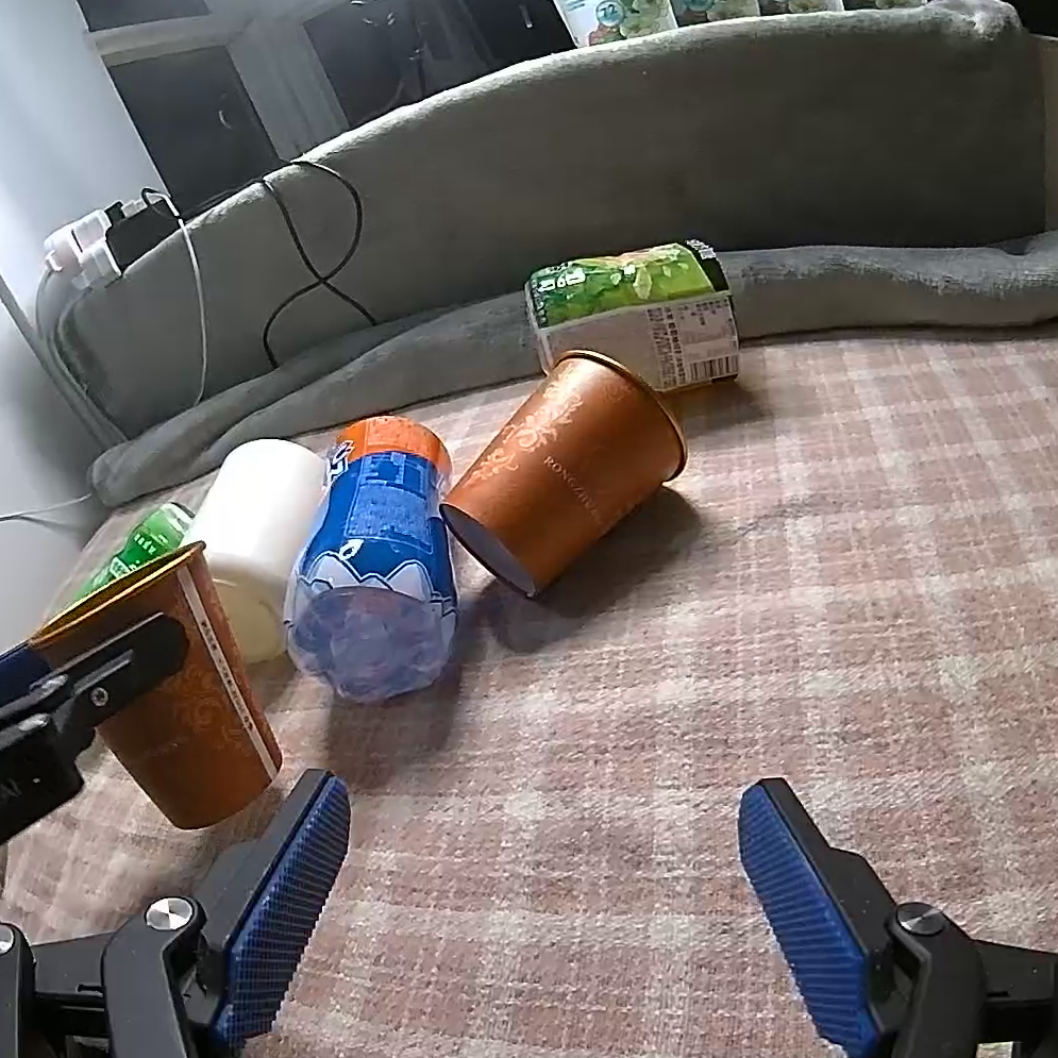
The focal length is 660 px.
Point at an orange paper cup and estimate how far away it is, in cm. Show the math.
Pixel: (589, 443)
Endpoints: (504, 426), (620, 519)
Size in pixels = √((620 - 504)² + (519 - 426)²) = 149 px
Real size ≈ 5.8 cm
Depth = focal length × real size / size in pixels = 660 × 5.8 / 149 = 25.7 cm
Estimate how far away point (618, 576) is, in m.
0.26
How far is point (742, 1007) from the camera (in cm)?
13.9
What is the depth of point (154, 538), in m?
0.31
